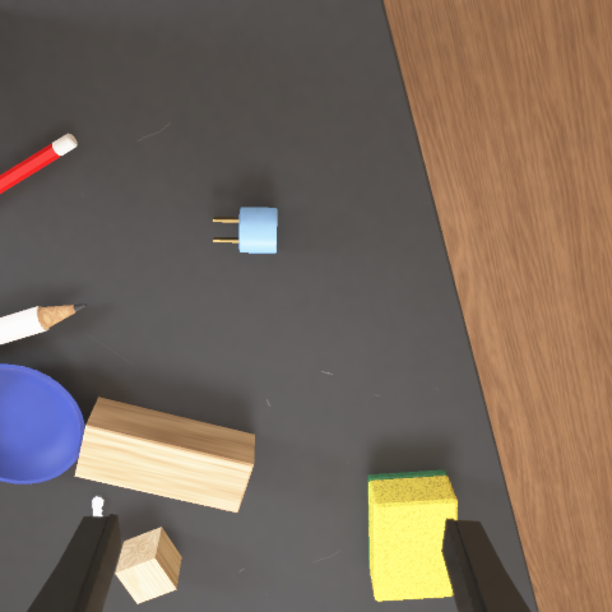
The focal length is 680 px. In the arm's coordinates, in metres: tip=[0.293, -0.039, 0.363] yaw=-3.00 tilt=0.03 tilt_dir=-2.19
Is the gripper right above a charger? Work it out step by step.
Charger: pixel (253, 230)
Going straight down, the gripper lands at: (273, 188)
Gap right in the picture ≈ -0.012 m
Gap up in the picture ≈ -0.019 m
Picture right, in the arm's axes = (cos(yaw), sin(yaw)) = (cos(-3.00), sin(-3.00)) = (-0.990, -0.141)
Picture up, in the arm's axes = (-sin(yaw), cos(yaw)) = (0.141, -0.990)
Move = gap right × picture right + gap up × picture up = -0.012 × (-0.990, -0.141) + (-0.019) × (0.141, -0.990) = (0.009, 0.021) m
Goal = tip + move = (0.293, -0.039) + (0.009, 0.021) = (0.302, -0.018) m
Length of the move = √(0.009² + 0.021²) = 0.023 m
Lined up (within 0.02 m)? 0.023 ≥ 0.02, so no
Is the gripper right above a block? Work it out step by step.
Block: pixel (166, 455)
Going straight down, the gripper lands at: (273, 188)
Gap right in the picture ≈ -0.070 m
Gap up in the picture ≈ -0.169 m
Picture right, in the arm's axes = (cos(yaw), sin(yaw)) = (cos(-3.00), sin(-3.00)) = (-0.990, -0.141)
Picture up, in the arm's axes = (-sin(yaw), cos(yaw)) = (0.141, -0.990)
Move = gap right × picture right + gap up × picture up = -0.070 × (-0.990, -0.141) + (-0.169) × (0.141, -0.990) = (0.045, 0.177) m
Goal = tip + move = (0.293, -0.039) + (0.045, 0.177) = (0.338, 0.138) m
Length of the move = √(0.045² + 0.177²) = 0.183 m
Lined up (within 0.02 m)? 0.183 ≥ 0.02, so no
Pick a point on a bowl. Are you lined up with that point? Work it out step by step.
Bowl: pixel (13, 423)
Going straight down, the gripper lands at: (273, 188)
Gap right in the picture ≈ -0.180 m
Gap up in the picture ≈ -0.165 m
Picture right, in the arm's axes = (cos(yaw), sin(yaw)) = (cos(-3.00), sin(-3.00)) = (-0.990, -0.141)
Picture up, in the arm's axes = (-sin(yaw), cos(yaw)) = (0.141, -0.990)
Move = gap right × picture right + gap up × picture up = -0.180 × (-0.990, -0.141) + (-0.165) × (0.141, -0.990) = (0.155, 0.189) m
Goal = tip + move = (0.293, -0.039) + (0.155, 0.189) = (0.448, 0.150) m
Length of the move = √(0.155² + 0.189²) = 0.244 m
Lined up (within 0.02 m)? 0.244 ≥ 0.02, so no
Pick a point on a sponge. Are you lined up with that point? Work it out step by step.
Sponge: pixel (408, 533)
Going straight down, the gripper lands at: (273, 188)
Gap right in the picture ≈ 0.096 m
Gap up in the picture ≈ -0.236 m
Picture right, in the arm's axes = (cos(yaw), sin(yaw)) = (cos(-3.00), sin(-3.00)) = (-0.990, -0.141)
Picture up, in the arm's axes = (-sin(yaw), cos(yaw)) = (0.141, -0.990)
Move = gap right × picture right + gap up × picture up = 0.096 × (-0.990, -0.141) + (-0.236) × (0.141, -0.990) = (-0.128, 0.220) m
Goal = tip + move = (0.293, -0.039) + (-0.128, 0.220) = (0.165, 0.181) m
Length of the move = √((-0.128)² + 0.220²) = 0.255 m
Lined up (within 0.02 m)? 0.255 ≥ 0.02, so no
